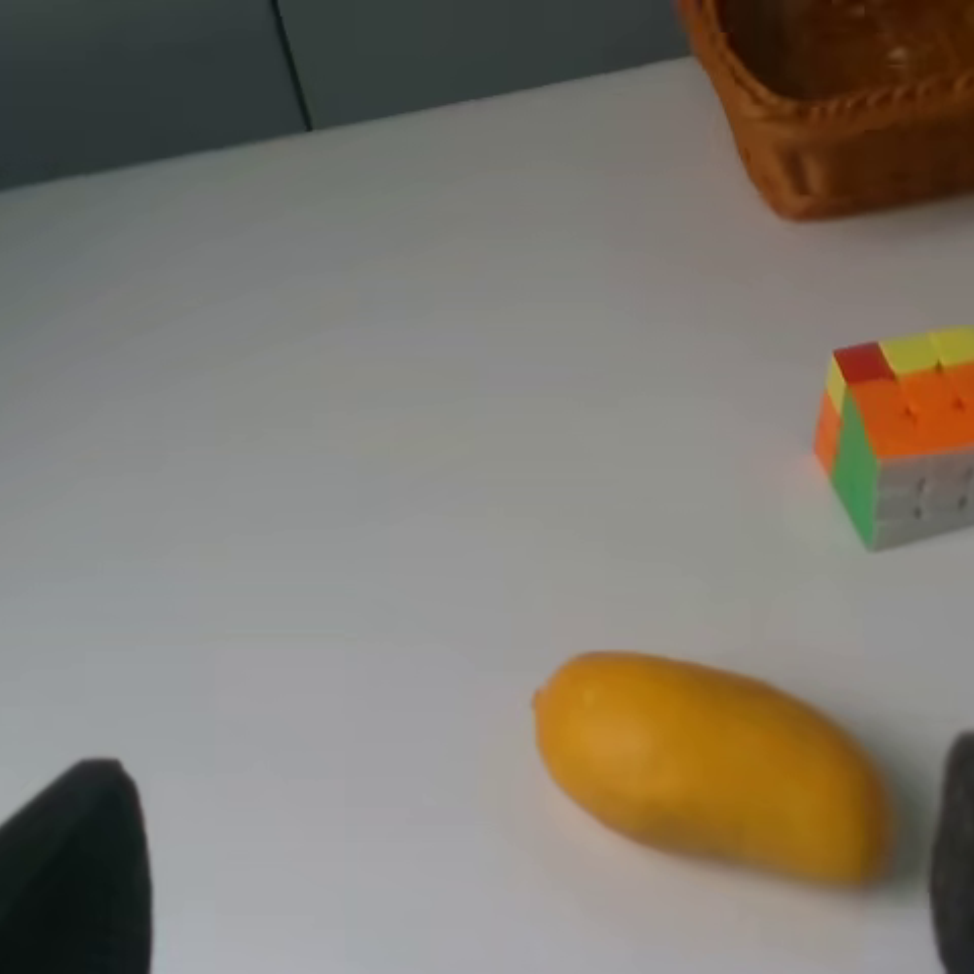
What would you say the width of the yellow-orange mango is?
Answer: Best guess: 57 mm.
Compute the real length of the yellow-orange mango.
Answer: Around 114 mm long.
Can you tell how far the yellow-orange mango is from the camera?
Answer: Close to 377 mm.
